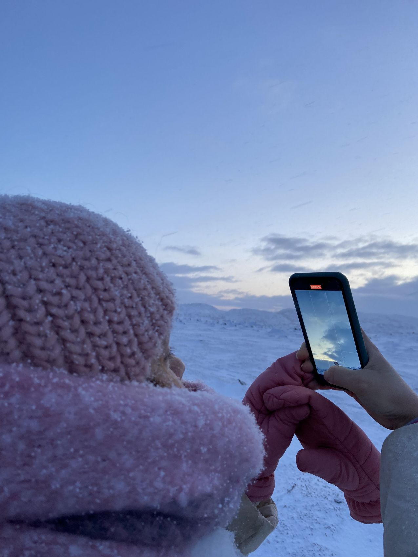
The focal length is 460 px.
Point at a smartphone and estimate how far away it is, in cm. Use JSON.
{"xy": [328, 321], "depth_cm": 59.5}
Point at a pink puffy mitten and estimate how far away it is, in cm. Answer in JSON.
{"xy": [274, 416], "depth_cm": 58.7}
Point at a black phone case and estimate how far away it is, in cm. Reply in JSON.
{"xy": [350, 312], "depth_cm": 56.8}
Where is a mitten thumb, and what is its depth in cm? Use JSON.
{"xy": [328, 467], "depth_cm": 57.1}
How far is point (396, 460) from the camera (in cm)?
44.8
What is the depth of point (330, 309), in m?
0.590
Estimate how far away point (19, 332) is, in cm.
32.8
